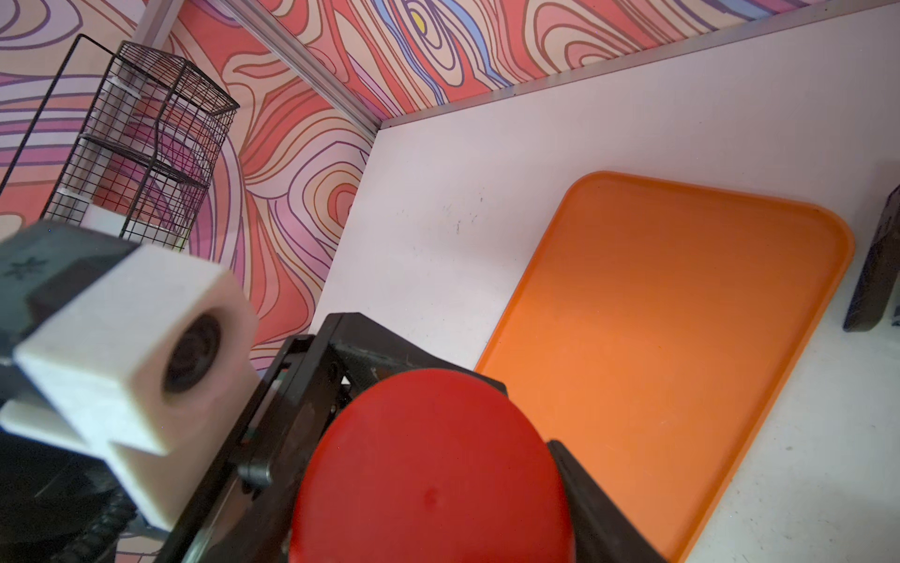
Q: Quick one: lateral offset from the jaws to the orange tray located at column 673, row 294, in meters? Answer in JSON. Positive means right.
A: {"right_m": 0.221}
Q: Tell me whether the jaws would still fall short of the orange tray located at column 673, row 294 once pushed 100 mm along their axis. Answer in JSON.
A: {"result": true}
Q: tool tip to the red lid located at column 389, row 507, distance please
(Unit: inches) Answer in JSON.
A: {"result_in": 1.3}
